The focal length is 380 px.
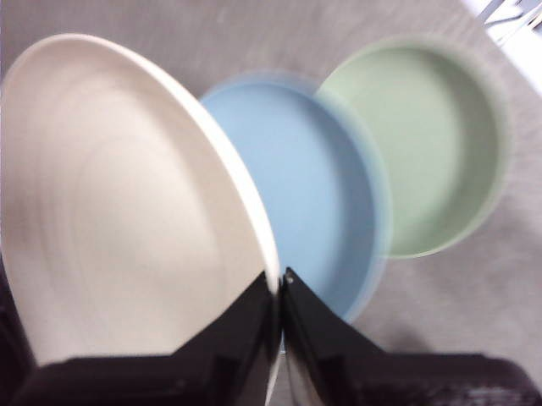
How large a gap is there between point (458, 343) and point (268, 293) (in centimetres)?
37.1

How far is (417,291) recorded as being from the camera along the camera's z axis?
0.414 metres

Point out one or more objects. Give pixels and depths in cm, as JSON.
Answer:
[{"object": "cream plate", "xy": [126, 211], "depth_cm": 17.3}]

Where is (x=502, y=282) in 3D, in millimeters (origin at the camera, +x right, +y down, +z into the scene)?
(264, 92, 454)

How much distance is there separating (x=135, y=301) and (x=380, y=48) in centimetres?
29.7

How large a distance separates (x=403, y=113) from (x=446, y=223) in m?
0.111

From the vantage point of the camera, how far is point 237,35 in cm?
48.1

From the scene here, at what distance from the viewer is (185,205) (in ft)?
0.505

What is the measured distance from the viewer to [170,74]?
0.423 metres

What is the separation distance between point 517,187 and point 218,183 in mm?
425

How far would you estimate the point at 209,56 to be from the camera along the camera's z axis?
1.485 ft

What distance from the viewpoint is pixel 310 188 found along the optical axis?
27.8 cm

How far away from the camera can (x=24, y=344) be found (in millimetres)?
267

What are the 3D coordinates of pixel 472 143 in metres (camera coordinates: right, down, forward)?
(0.172, -0.053, 0.341)

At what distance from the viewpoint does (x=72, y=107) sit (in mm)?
165

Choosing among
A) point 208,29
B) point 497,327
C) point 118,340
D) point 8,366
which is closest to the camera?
point 118,340

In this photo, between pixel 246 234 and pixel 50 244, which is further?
pixel 50 244

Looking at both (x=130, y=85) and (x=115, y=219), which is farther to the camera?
(x=115, y=219)
